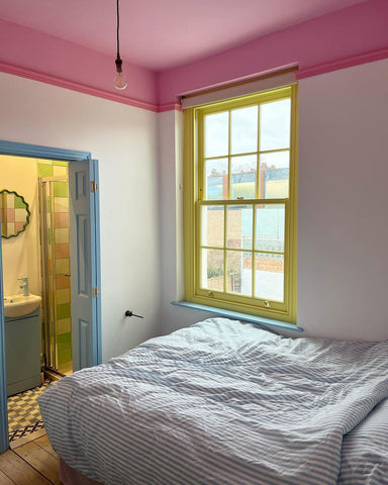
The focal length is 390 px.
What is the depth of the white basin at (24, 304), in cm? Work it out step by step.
Opposite edges: (3, 307), (40, 304)
Physical size ≈ 36.9 cm
Size in the image = √((40 − 3)² + (307 − 304)²) = 37 px
Distance from the camera = focal length × physical size / size in the image = 390 × 36.9 / 37 = 388.9 cm
